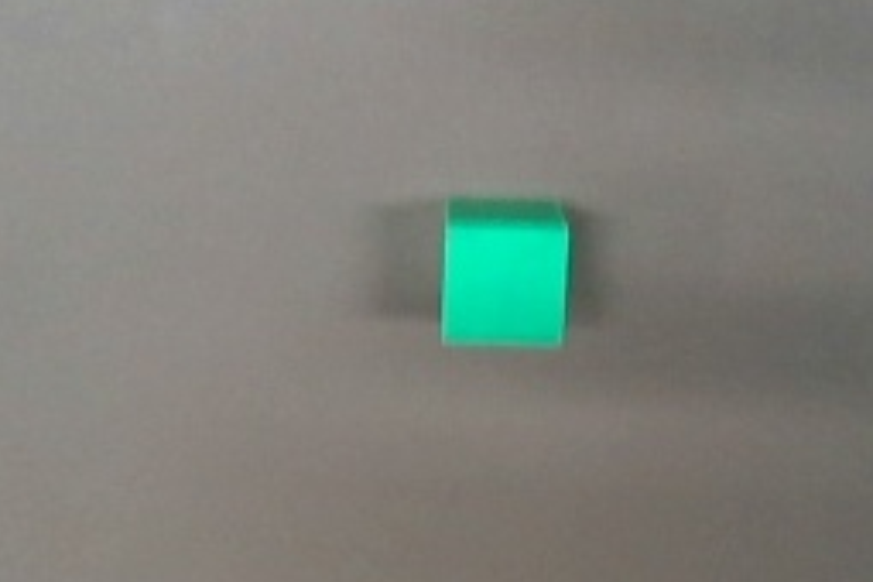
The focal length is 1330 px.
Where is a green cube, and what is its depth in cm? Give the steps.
Pixel: (504, 248)
Opposite edges: (443, 273), (566, 273)
Apparent span = 566 - 443 = 123 px
Real span ≈ 3.4 cm
Depth = focal length · real span / apparent span = 1330 · 3.4 / 123 = 36.8 cm
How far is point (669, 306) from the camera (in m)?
0.405
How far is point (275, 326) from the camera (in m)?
0.407
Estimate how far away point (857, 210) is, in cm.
39.6
